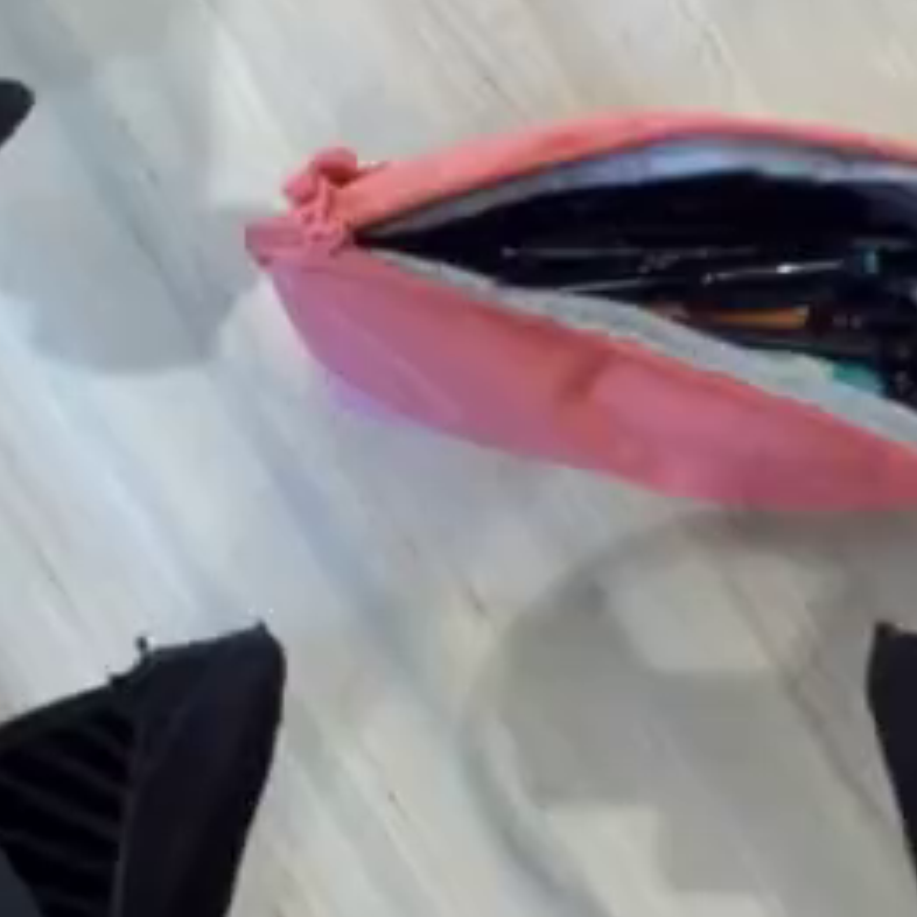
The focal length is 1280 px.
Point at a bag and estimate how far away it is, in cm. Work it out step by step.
Position in the image: (799, 372)
Opposite edges: (610, 475), (674, 117)
Size in the image = √((674 − 610)² + (475 − 117)²) = 364 px
Real size ≈ 10.2 cm
Depth = focal length × real size / size in the image = 1280 × 10.2 / 364 = 35.9 cm
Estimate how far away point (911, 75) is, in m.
0.398
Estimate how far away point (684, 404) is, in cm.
34.4
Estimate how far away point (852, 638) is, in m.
0.420
